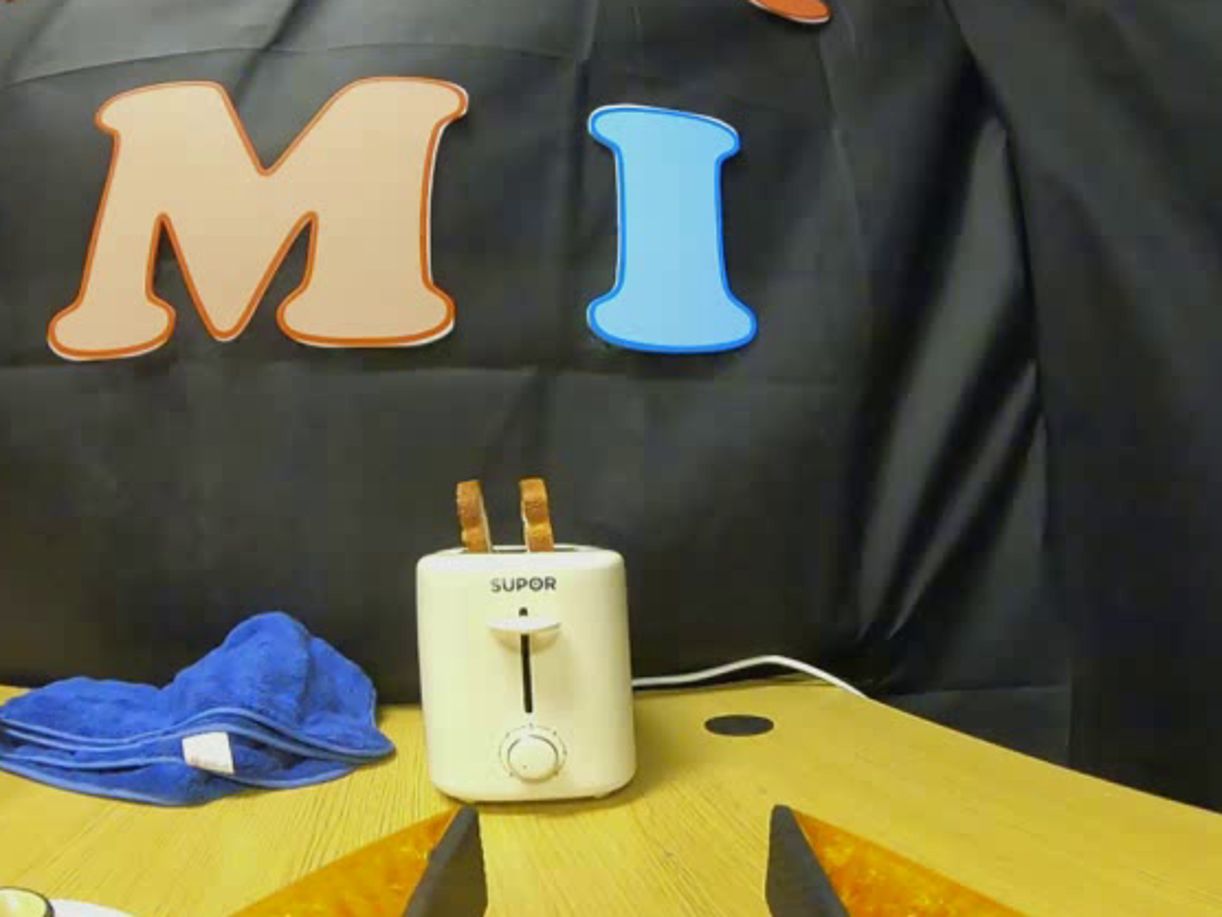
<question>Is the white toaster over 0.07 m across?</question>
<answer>Yes.</answer>
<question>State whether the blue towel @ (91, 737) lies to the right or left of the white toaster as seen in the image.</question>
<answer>Left.</answer>
